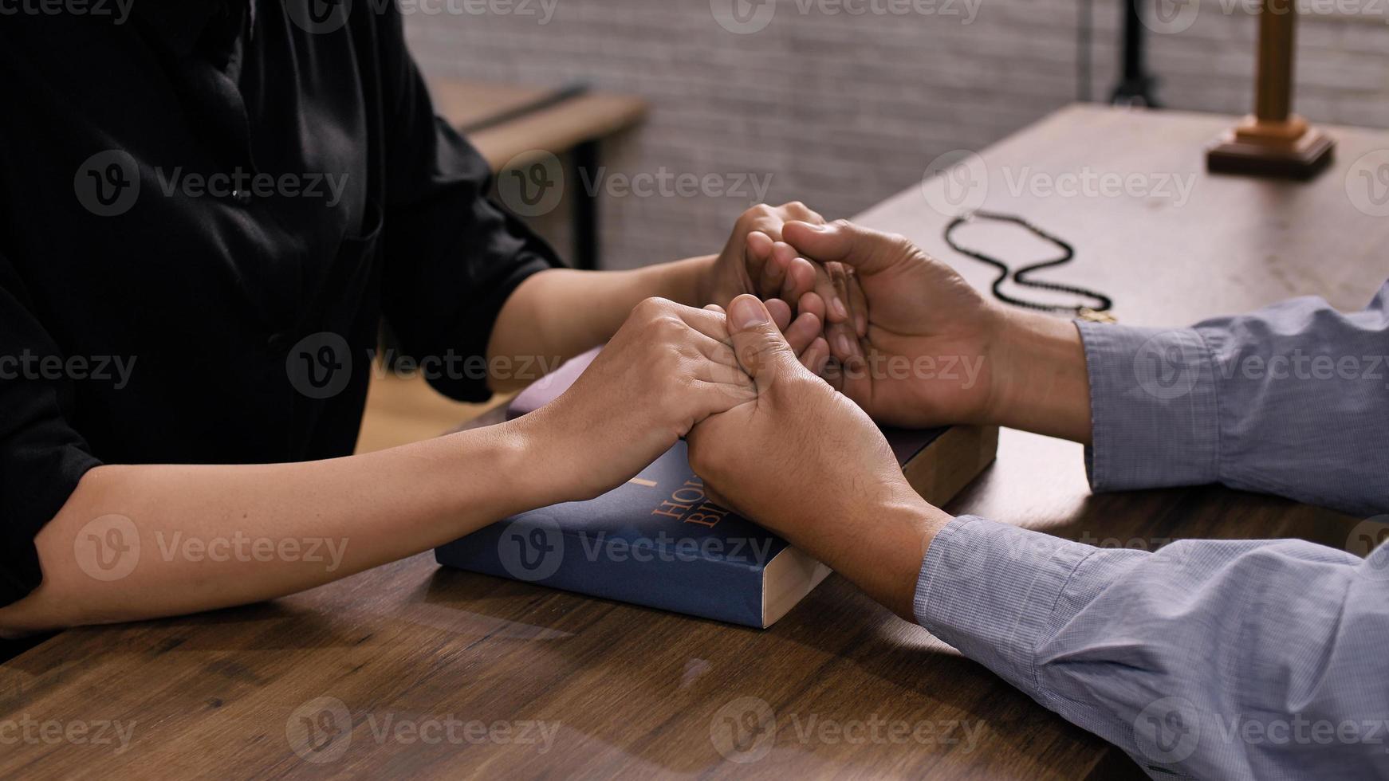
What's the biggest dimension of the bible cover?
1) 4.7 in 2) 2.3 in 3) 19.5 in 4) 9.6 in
4)

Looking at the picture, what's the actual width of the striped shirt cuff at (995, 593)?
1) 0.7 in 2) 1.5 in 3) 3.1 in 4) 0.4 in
3)

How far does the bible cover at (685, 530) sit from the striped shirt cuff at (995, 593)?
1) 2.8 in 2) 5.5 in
2)

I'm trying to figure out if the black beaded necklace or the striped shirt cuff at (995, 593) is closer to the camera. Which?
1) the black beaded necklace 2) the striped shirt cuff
2)

